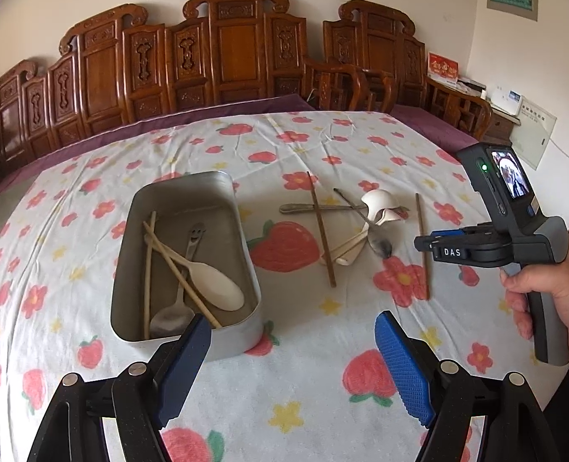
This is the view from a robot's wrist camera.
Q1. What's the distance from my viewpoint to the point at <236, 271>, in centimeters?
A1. Its depth is about 26.3 cm.

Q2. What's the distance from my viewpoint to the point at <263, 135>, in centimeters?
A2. Its depth is about 53.1 cm.

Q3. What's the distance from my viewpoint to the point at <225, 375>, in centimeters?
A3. Its depth is about 18.2 cm.

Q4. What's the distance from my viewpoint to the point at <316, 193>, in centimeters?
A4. Its depth is about 36.8 cm.

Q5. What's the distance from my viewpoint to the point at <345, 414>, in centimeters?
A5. Its depth is about 15.9 cm.

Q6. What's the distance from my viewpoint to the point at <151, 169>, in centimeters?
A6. Its depth is about 42.7 cm.

